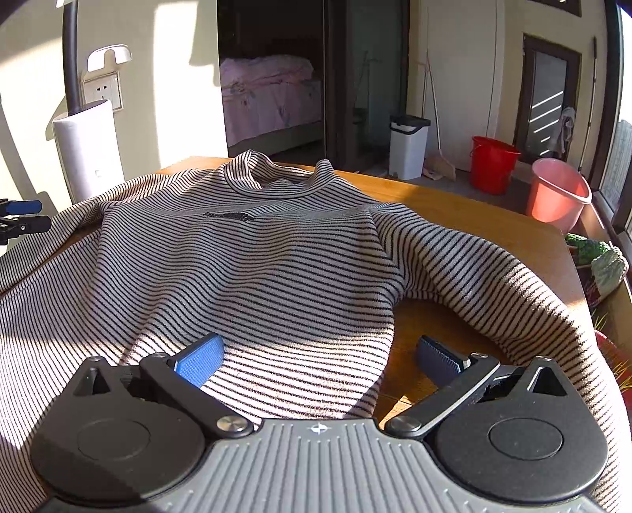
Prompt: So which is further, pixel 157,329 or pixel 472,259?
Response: I think pixel 472,259.

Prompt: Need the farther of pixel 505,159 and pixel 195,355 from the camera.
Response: pixel 505,159

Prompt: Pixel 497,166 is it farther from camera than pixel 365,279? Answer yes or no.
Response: Yes

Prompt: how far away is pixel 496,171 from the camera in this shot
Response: Roughly 146.9 cm from the viewpoint.

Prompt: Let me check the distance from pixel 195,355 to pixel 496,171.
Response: It's about 186.5 cm.

